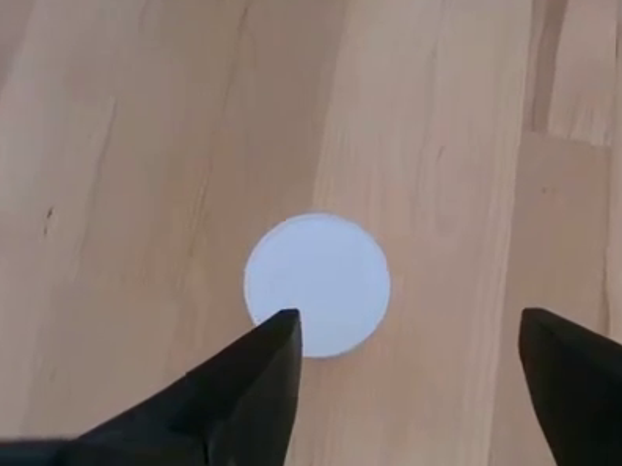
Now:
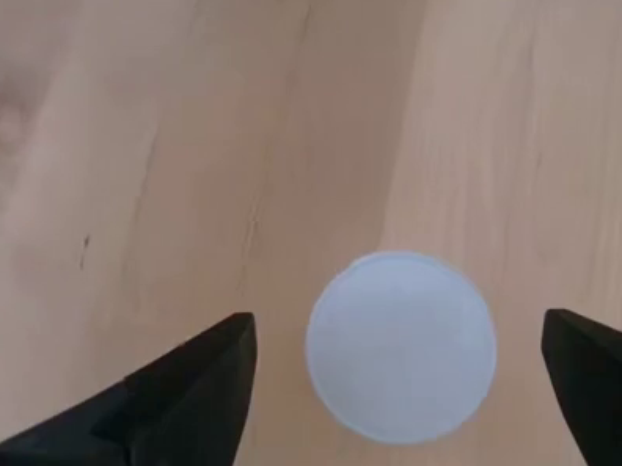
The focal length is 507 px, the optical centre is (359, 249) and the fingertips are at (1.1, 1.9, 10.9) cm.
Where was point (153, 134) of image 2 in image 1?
[107, 118]
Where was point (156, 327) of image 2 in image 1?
[113, 289]
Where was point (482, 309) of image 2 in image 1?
[380, 259]
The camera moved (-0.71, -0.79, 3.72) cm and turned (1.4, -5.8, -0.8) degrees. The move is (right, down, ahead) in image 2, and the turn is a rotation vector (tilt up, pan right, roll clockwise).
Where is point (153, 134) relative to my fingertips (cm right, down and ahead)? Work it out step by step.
Same point in image 1: (107, 118)
Lens distortion: small
Without the rotation = (107, 118) rotated by (-1.4, 5.8, 0.8) degrees = (171, 133)
Shift in x = 171 - 153 = 18 px
Pixels from centre = 171 - 359 = -188 px
Depth = (focal length · move right - pixels from centre · move ahead) / shift = (507 · (-0.71) - (-188) · 3.72) / 18 = (-359.97 - (-699.36)) / 18 = 339.39 / 18 = 18.9 cm
Right of the camera = (x - centre x) · depth / focal length = (153 - 359) · 18.9 / 507 = -7.7 cm
Down from the camera = (y - centre y) · depth / focal length = (134 - 249) · 18.9 / 507 = -4.3 cm
From the fingertips = (right, down, depth) - fingertips = (-7.7, -4.3, 18.9) - (1.1, 1.9, 10.9) = (-8.8, -6.2, 8.0) cm
Is that point where the fingertips would close? no
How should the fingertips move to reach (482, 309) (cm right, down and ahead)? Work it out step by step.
Same point in image 1: (380, 259)
Lens distortion: small
Without the rotation = (380, 259) rotated by (-1.4, 5.8, 0.8) degrees = (432, 272)
Shift in x = 432 - 482 = -50 px
Pixels from centre = 432 - 359 = 73 px
Depth = (focal length · move right - pixels from centre · move ahead) / shift = (507 · (-0.71) - 73 · 3.72) / (-50) = (-359.97 - 271.56) / (-50) = -631.53 / (-50) = 12.6 cm
Right of the camera = (x - centre x) · depth / focal length = (482 - 359) · 12.6 / 507 = 3.1 cm
Down from the camera = (y - centre y) · depth / focal length = (309 - 249) · 12.6 / 507 = 1.5 cm
From the fingertips = (right, down, depth) - fingertips = (3.1, 1.5, 12.6) - (1.1, 1.9, 10.9) = (2.0, -0.4, 1.7) cm
Is that point where the fingertips would close? no
